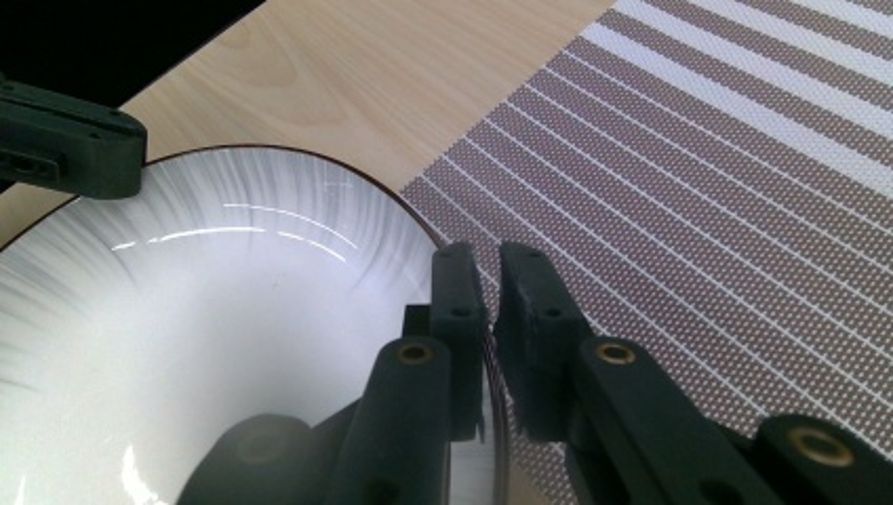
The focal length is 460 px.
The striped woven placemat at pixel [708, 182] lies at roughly seventeen centimetres from the camera.
